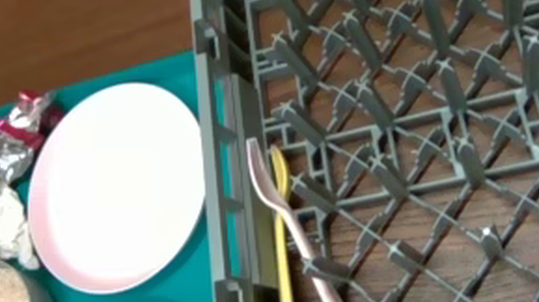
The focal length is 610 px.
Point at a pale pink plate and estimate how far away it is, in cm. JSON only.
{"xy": [116, 194], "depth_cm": 54.2}
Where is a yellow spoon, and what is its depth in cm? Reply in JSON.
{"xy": [275, 153], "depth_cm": 46.8}
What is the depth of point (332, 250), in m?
0.446
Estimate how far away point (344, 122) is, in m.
0.475
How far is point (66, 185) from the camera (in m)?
0.561
